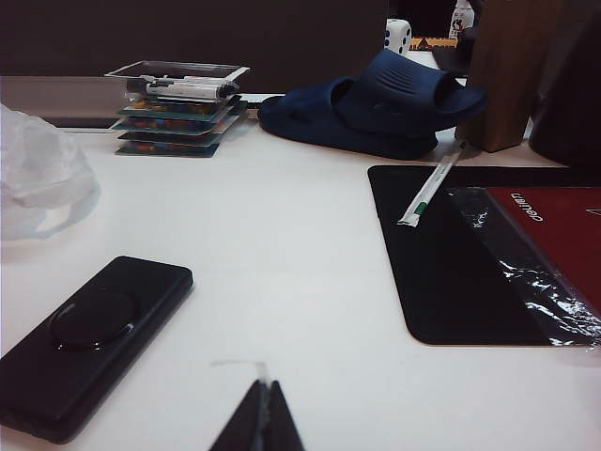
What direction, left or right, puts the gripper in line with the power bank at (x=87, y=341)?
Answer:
I'm going with left.
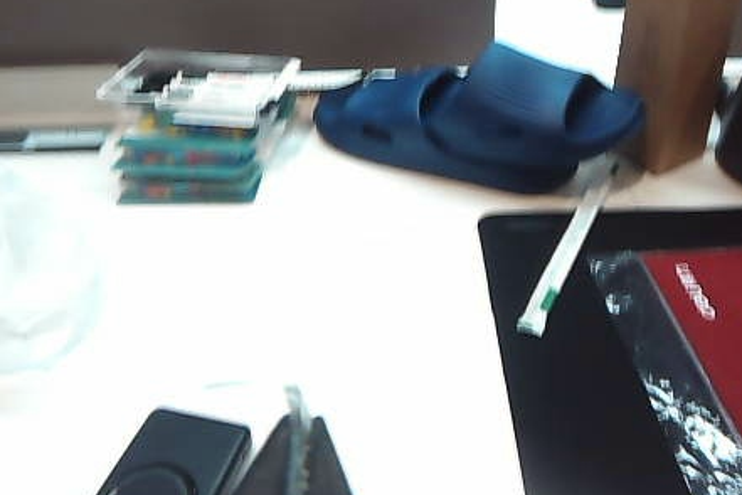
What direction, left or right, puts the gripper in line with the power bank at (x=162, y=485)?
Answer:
I'm going with left.
